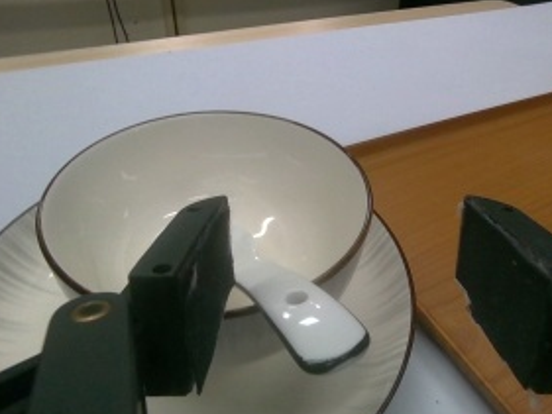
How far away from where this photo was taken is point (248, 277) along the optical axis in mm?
107

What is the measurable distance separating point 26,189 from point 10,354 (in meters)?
0.13

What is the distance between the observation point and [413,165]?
0.28 m

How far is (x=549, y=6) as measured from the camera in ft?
1.97

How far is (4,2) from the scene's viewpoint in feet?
3.93

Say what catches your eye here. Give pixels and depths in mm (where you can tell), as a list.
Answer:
- cream bowl (203,191)
- white spoon (301,309): 99 mm

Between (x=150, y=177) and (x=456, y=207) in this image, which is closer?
(x=150, y=177)

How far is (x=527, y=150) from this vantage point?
30.3cm

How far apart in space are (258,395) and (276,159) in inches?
3.98

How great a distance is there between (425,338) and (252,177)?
109mm

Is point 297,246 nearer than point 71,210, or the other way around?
point 71,210

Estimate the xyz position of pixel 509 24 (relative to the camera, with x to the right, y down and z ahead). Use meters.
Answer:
(0.307, -0.240, 0.533)

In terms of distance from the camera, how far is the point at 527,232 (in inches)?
2.91

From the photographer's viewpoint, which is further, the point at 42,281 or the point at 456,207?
the point at 456,207

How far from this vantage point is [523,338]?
0.225 ft

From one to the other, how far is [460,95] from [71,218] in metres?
0.34

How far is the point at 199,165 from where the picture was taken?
0.669 feet

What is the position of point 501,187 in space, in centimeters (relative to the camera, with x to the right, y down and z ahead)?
(14.8, -1.3, 26.8)
